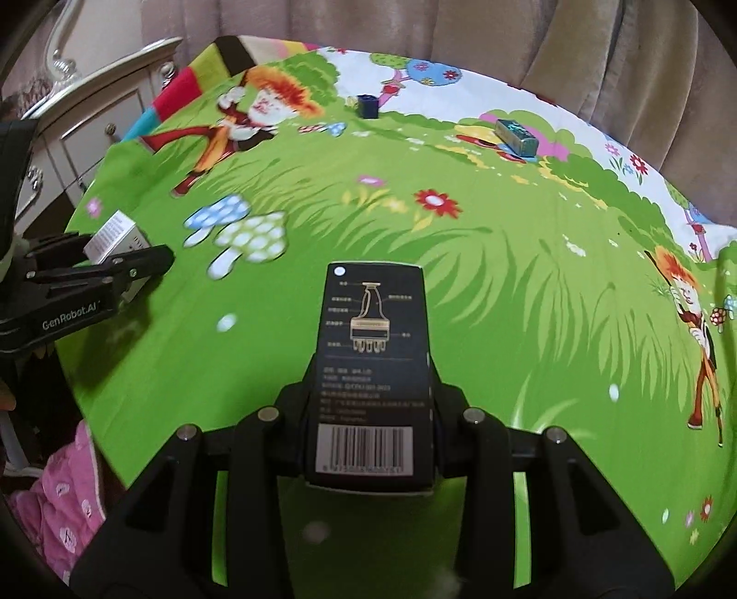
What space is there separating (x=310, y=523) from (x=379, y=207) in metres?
0.198

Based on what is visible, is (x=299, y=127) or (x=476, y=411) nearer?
(x=476, y=411)

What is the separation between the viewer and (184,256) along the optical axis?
6.52 inches

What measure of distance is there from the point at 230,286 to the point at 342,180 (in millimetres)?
129

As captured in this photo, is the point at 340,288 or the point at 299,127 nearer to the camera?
the point at 340,288

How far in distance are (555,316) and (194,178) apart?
1.099 ft

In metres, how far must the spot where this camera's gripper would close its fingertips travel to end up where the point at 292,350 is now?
0.040

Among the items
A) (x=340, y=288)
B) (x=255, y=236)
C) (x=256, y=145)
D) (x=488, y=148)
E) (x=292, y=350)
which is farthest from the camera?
(x=488, y=148)

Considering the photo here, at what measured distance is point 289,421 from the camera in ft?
0.256

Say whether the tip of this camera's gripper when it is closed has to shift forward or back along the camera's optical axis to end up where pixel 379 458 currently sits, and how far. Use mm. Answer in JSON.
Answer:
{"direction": "back", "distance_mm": 57}

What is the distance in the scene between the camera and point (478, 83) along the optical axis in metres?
0.358

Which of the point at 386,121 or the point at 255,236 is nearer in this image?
the point at 255,236

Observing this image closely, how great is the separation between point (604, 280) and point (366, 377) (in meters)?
0.210

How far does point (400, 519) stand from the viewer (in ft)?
0.286

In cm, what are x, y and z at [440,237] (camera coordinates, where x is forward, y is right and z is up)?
(18.6, 4.7, 3.6)

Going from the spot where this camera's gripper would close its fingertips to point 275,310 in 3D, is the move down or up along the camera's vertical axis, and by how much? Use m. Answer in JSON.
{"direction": "up", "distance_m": 0.025}

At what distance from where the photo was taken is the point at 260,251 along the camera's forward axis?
0.170 m

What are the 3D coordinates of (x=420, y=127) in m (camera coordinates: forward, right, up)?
(0.319, 0.063, 0.207)

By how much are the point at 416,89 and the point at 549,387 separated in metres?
0.459

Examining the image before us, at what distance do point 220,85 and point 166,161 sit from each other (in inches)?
5.28

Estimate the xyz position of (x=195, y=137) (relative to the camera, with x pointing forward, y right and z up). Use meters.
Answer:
(0.234, -0.192, 0.166)

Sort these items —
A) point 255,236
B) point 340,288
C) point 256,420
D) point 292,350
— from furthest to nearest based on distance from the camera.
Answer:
1. point 255,236
2. point 292,350
3. point 340,288
4. point 256,420

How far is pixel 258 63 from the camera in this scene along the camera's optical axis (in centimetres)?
27.8

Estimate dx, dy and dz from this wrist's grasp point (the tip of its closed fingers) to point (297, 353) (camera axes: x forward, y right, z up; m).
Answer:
(0.002, -0.036, 0.006)

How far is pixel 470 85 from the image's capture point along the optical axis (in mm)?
361

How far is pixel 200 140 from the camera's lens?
0.239 metres

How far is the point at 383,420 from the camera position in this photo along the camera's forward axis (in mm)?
80
